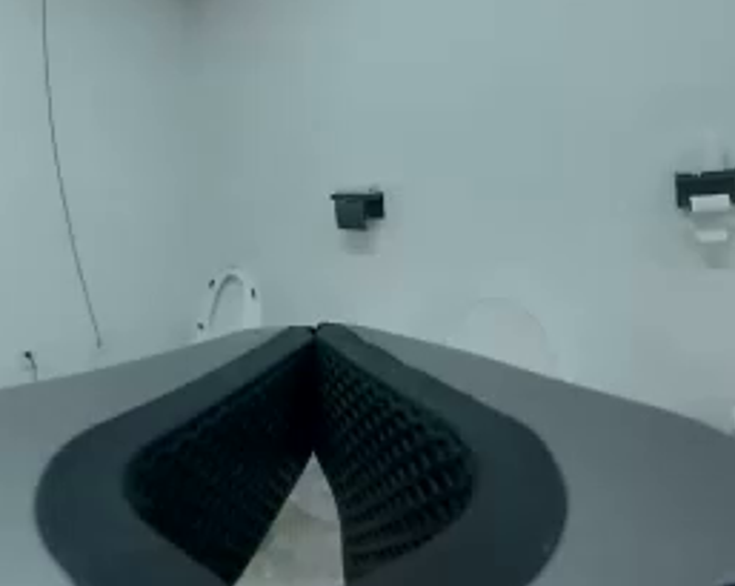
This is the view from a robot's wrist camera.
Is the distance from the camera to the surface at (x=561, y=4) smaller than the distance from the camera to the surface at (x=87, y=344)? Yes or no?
yes
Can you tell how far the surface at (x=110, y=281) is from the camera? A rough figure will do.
Estimated at 1.9 metres.
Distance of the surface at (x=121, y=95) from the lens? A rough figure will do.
1.7 metres, roughly.
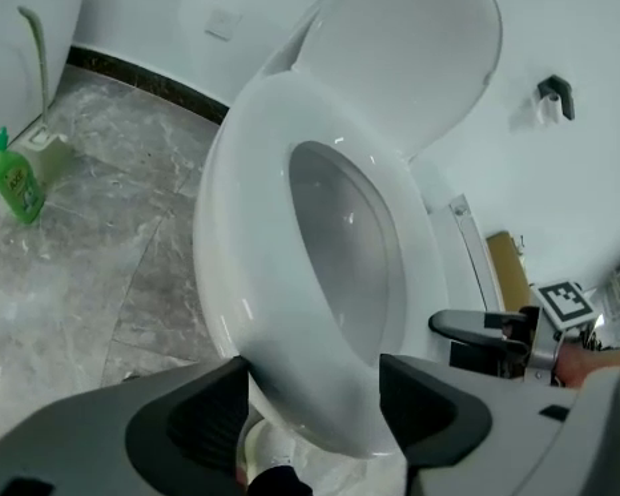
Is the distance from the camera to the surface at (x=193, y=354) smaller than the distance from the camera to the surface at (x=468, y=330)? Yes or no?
no
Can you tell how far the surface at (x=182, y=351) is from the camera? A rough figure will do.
Estimated at 0.4 metres.
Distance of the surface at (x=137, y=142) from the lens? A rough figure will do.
0.5 metres, roughly.
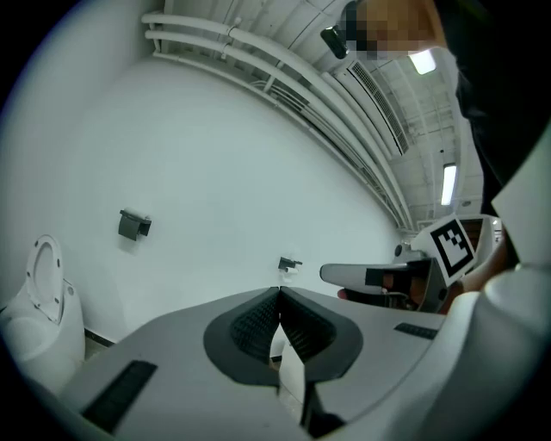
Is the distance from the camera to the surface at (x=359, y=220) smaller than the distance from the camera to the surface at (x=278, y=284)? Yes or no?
no
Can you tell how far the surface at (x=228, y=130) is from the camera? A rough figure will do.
Estimated at 0.9 metres.
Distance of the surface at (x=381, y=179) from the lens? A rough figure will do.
1.6 metres, roughly.
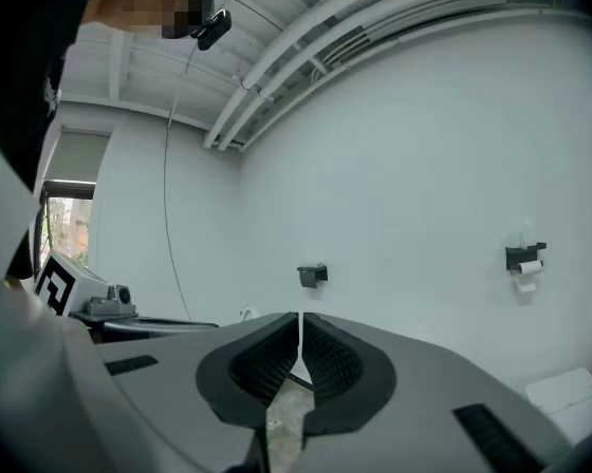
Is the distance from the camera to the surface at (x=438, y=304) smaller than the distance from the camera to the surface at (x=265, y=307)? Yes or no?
yes
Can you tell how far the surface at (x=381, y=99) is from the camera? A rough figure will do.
Estimated at 0.7 metres.
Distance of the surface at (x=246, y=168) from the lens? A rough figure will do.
1.8 metres, roughly.
